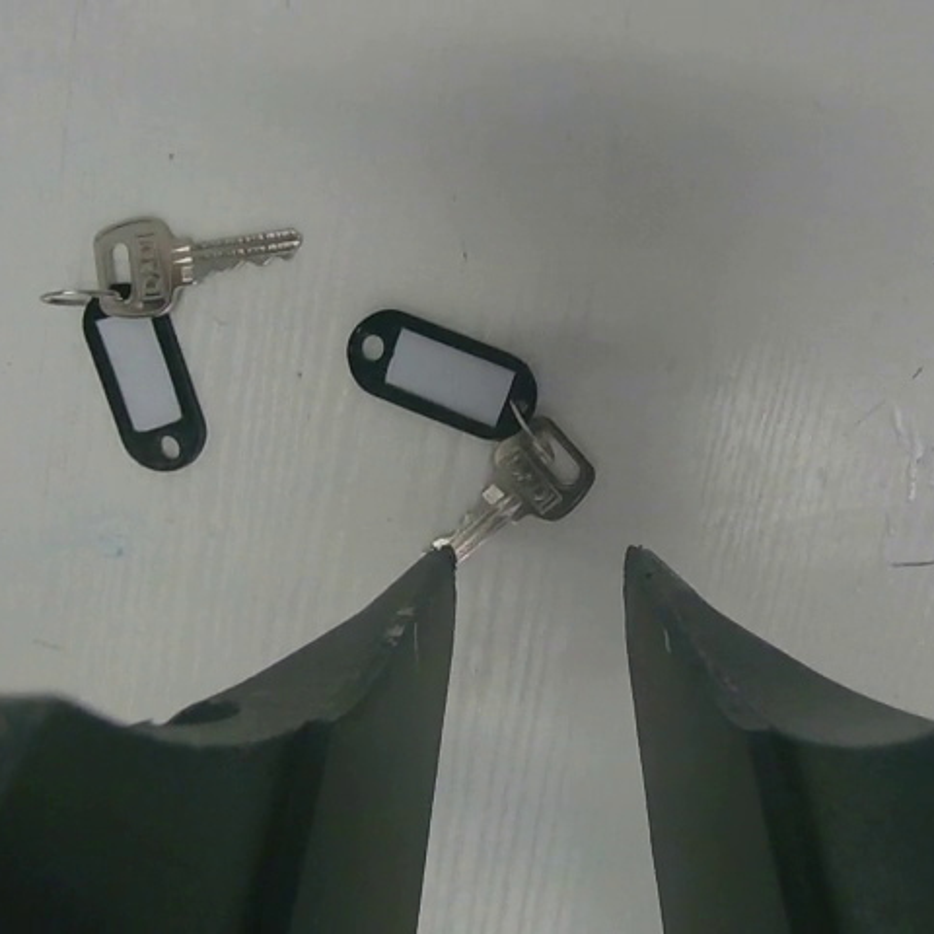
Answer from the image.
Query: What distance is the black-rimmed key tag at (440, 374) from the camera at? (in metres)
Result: about 0.187 m
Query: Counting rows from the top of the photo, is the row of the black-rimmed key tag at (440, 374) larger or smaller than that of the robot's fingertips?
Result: smaller
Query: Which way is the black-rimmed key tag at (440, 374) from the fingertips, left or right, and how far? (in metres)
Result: left by 0.024 m
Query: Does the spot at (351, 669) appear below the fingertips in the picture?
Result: yes
